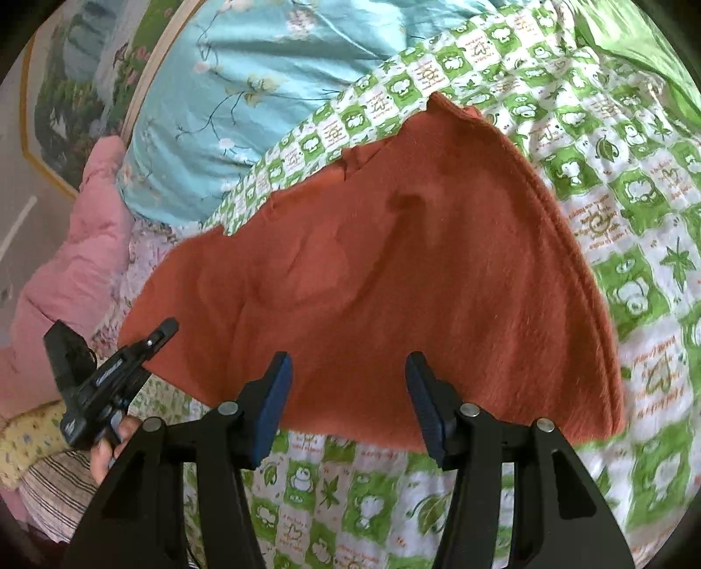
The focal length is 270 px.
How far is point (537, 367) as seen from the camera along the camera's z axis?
0.288ft

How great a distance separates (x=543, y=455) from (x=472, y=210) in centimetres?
14.3

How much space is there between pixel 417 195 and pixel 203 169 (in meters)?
0.48

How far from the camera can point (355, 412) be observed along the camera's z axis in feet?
0.52

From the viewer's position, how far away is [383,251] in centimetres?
21.3

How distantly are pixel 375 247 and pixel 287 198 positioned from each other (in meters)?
0.18

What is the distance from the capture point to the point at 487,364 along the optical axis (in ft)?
0.35

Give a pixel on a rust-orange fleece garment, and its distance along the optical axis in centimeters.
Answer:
(395, 271), 19.2 centimeters

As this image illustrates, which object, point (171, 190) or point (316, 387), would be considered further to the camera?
point (171, 190)

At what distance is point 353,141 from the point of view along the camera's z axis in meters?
0.33

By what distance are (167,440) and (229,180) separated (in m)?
0.55

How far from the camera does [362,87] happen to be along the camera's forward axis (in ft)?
0.94

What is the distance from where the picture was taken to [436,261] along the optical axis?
0.16 meters

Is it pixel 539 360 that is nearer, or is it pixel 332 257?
pixel 539 360

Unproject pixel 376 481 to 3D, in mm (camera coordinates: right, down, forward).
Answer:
(15, 111, 122)

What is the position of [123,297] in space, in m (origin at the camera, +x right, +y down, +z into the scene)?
(-0.604, 0.029, 0.529)

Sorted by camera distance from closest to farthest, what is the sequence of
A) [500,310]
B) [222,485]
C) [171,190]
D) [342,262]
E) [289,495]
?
1. [222,485]
2. [500,310]
3. [289,495]
4. [342,262]
5. [171,190]

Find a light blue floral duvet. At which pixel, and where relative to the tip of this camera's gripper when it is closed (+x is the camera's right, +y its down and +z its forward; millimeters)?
(228, 89), offset (-197, -360, 188)

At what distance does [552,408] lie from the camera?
0.08m

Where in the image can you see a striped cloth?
[53,491]
